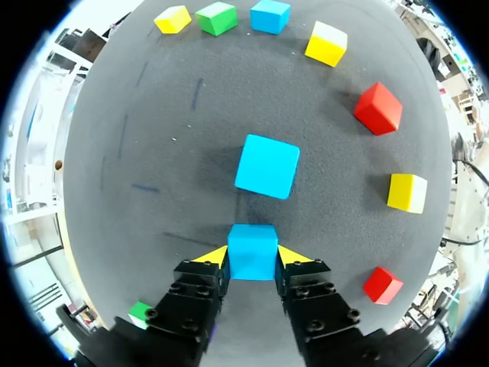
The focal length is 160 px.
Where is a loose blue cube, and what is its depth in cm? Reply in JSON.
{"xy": [267, 165], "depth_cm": 8.5}
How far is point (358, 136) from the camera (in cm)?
10.9
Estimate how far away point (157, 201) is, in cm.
12.2
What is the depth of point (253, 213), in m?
0.118
